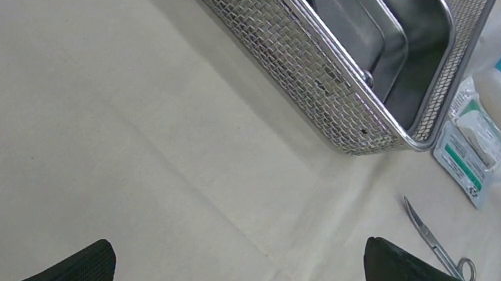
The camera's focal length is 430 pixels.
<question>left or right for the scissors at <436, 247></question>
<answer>The answer is right.</answer>
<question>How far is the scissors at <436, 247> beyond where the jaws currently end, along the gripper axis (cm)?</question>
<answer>The scissors at <436, 247>: 14.3 centimetres.</answer>
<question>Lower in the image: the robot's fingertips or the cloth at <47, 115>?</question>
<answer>The robot's fingertips are lower in the image.</answer>
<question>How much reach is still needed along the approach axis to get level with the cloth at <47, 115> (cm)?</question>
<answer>10.3 centimetres ahead.</answer>
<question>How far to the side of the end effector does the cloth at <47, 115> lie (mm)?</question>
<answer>105 millimetres left or so.</answer>
